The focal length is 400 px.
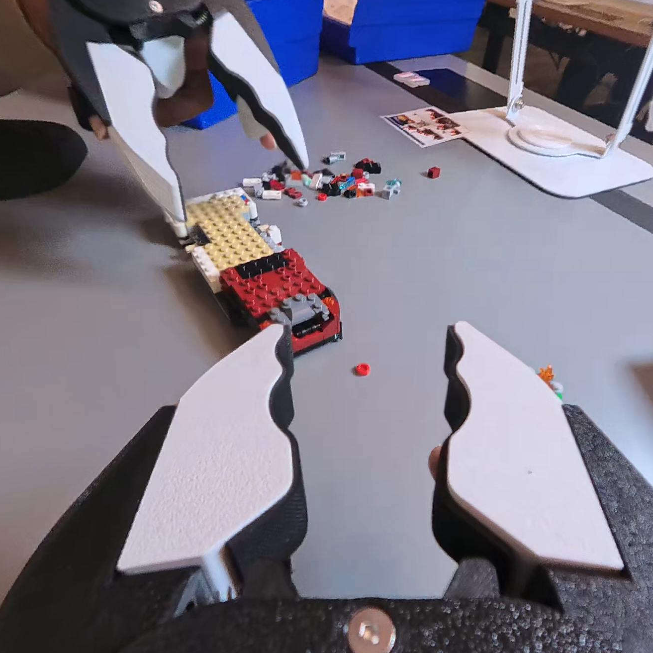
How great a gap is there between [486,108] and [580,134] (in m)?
0.13

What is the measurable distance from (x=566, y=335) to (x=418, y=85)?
518mm

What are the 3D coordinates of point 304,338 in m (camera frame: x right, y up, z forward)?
(-0.011, -0.008, 0.237)

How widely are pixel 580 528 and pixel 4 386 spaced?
0.28 meters

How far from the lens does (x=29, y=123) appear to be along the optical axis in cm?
43.7

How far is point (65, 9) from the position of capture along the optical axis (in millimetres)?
232

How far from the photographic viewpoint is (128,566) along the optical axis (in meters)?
0.06

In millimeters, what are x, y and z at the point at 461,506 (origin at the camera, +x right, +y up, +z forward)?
(24, -31, 65)

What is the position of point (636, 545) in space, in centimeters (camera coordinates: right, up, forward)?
(4.9, -3.5, 5.5)

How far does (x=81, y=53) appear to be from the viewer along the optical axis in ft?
0.76

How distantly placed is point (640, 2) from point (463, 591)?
45.9 centimetres

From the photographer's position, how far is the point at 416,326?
0.872 ft

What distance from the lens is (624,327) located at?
0.859ft

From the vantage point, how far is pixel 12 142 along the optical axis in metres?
0.41

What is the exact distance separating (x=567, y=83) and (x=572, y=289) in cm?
214.9

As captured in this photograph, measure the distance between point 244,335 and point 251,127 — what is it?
0.16 m

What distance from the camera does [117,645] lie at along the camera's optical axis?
0.173 feet

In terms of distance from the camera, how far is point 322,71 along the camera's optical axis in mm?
651
